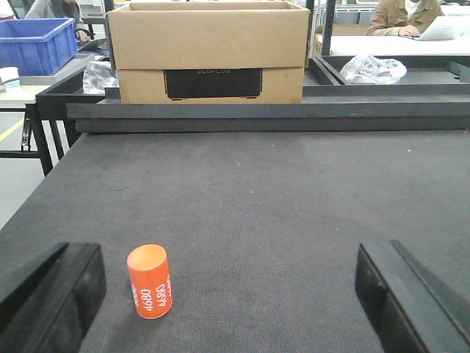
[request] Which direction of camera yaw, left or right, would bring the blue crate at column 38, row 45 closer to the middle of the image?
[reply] left
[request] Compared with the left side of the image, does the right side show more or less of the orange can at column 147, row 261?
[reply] less
